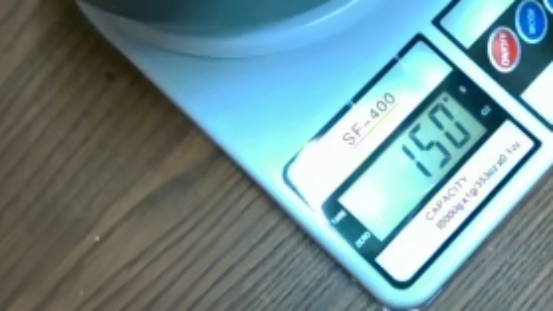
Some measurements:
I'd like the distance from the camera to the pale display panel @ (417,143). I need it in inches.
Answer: 8.2 in.
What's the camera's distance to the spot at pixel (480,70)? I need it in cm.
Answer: 21.2 cm.
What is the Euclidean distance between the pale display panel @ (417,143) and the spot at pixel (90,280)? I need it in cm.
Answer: 12.3 cm.
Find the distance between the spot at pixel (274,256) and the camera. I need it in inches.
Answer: 8.8 in.
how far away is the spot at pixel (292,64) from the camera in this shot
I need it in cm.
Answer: 22.1 cm.
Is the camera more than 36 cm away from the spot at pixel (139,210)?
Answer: No.
